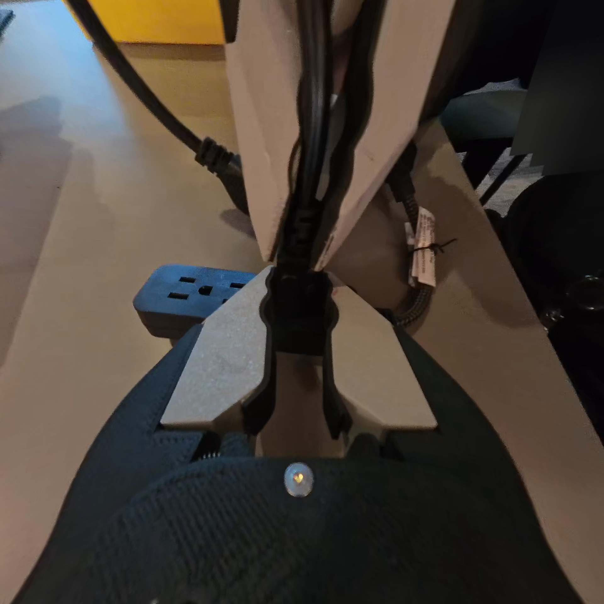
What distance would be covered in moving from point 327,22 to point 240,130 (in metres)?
0.035

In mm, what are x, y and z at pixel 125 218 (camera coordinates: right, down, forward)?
(-136, -64, 195)

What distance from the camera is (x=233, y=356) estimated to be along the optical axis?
8.2cm

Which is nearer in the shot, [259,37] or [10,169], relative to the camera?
[259,37]

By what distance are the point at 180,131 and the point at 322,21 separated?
9.5cm

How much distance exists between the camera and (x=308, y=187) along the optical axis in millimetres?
90

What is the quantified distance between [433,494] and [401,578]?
14 millimetres

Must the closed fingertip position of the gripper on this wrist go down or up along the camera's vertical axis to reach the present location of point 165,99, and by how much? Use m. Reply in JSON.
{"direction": "up", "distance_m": 0.187}

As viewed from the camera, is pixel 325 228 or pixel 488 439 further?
pixel 325 228

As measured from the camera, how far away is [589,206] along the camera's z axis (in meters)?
0.222

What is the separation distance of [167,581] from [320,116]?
108mm

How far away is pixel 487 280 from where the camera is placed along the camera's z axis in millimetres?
179

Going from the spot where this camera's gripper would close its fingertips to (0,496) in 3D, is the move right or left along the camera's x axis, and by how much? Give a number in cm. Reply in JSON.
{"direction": "left", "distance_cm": 15.0}

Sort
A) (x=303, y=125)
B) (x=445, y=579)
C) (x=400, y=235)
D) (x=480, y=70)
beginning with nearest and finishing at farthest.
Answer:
(x=445, y=579) → (x=303, y=125) → (x=400, y=235) → (x=480, y=70)

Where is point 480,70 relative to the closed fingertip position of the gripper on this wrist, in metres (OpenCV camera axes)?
(0.164, -0.197, 0.079)

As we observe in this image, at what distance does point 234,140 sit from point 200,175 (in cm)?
5.0

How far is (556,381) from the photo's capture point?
0.501 feet

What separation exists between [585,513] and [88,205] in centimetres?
36.6

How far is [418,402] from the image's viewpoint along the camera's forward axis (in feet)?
0.224

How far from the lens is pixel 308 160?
0.084m

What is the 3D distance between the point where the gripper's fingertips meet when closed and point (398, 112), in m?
0.089

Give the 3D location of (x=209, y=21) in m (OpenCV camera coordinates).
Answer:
(-0.098, -0.297, 0.268)

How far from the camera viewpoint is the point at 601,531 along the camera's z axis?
4.90 inches

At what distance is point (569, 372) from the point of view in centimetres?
24.1

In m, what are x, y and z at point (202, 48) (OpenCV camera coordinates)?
(-0.113, -0.290, 0.289)

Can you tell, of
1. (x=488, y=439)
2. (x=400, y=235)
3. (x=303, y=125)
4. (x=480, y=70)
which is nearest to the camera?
(x=488, y=439)

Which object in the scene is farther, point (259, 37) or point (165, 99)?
point (165, 99)
